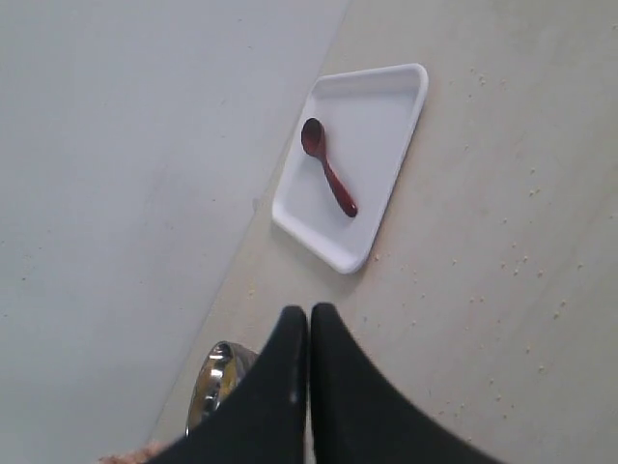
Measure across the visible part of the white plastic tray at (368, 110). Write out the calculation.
Actual span ≈ 20.0 cm
Opposite edges: (311, 251), (376, 68)
Apparent span = √((376 - 311)² + (251 - 68)²) = 194 px
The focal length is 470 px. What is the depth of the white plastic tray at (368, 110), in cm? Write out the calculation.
Depth = focal length · actual span / apparent span = 470 · 20.0 / 194 = 48.5 cm
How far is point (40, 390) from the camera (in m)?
0.777
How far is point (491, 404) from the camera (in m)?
0.269
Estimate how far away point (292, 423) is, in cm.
6.9
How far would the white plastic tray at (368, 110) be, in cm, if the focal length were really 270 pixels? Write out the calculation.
Depth = focal length · actual span / apparent span = 270 · 20.0 / 194 = 27.8 cm
